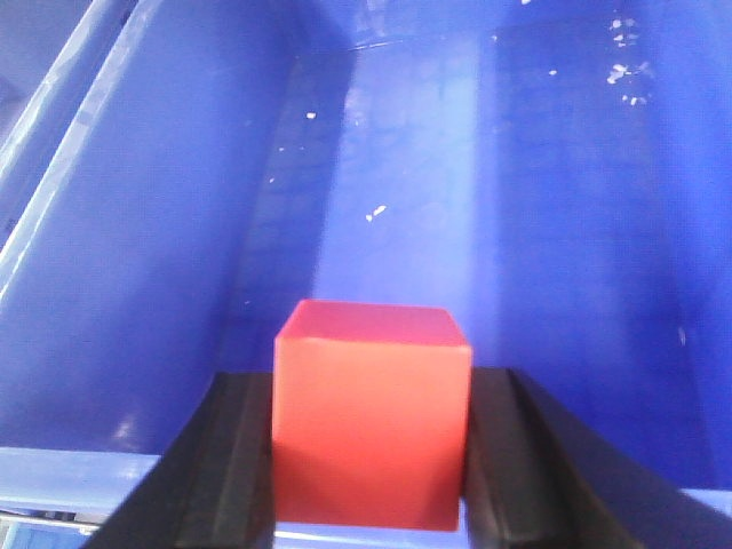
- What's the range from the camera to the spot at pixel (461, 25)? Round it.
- Approximately 0.54 m
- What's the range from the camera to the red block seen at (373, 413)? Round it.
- Approximately 0.10 m
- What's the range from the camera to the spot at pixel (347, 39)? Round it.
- Approximately 0.57 m
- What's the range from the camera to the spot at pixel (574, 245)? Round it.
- Approximately 0.39 m
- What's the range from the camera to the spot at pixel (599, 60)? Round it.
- Approximately 0.48 m
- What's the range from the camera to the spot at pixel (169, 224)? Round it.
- Approximately 0.37 m
